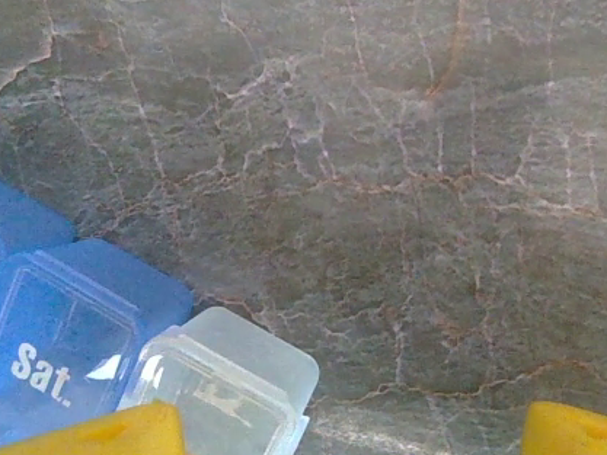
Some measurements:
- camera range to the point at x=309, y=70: 10.5 cm
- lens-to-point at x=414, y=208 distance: 10.4 cm
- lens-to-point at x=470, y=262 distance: 10.2 cm
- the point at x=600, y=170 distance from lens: 9.4 cm
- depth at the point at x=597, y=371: 10.0 cm
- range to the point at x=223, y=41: 10.8 cm
